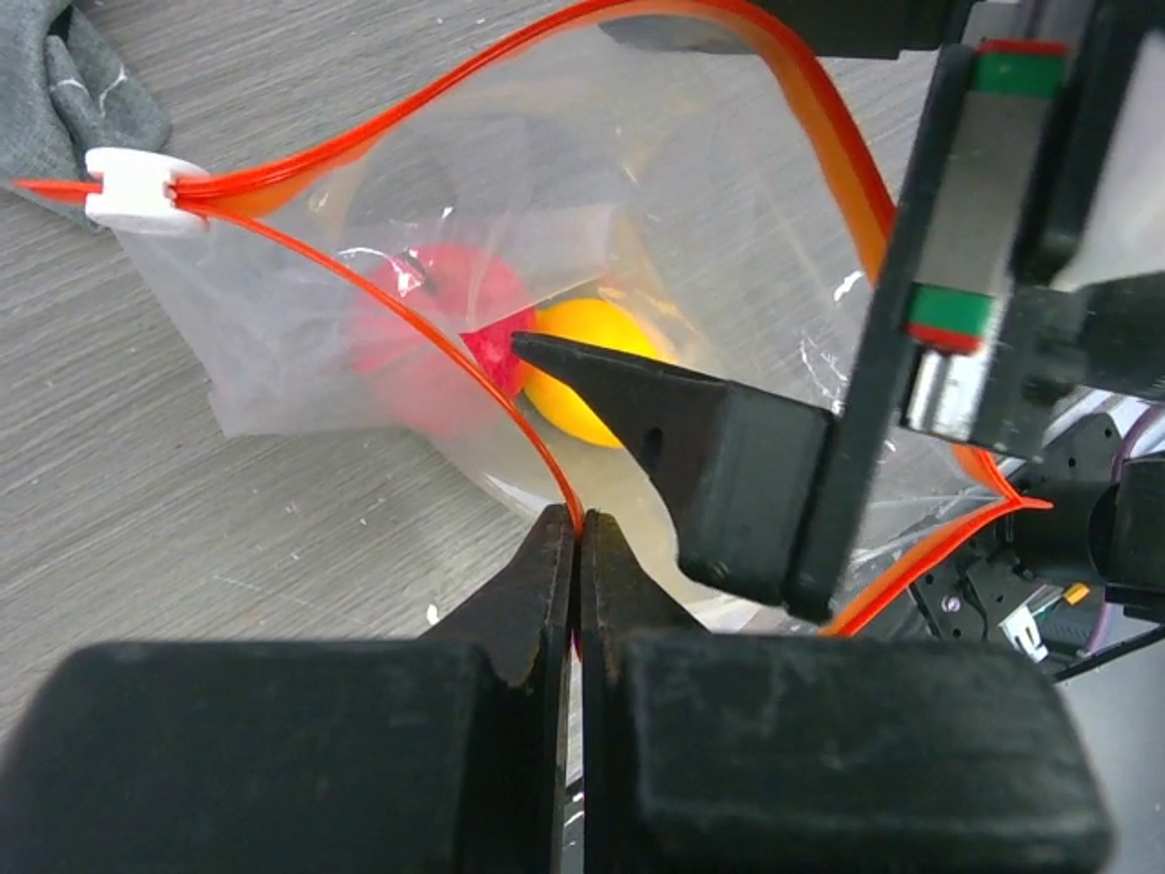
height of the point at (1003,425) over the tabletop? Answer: roughly 11.9 in
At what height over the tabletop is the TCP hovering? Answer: roughly 8.6 in
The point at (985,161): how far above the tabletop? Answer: roughly 12.2 in
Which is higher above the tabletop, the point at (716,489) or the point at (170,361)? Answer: the point at (716,489)
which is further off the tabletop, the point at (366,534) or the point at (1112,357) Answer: the point at (1112,357)
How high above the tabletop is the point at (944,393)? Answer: roughly 11.9 in
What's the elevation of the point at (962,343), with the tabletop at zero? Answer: roughly 12.0 in
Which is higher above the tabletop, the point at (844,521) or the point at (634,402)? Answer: the point at (844,521)
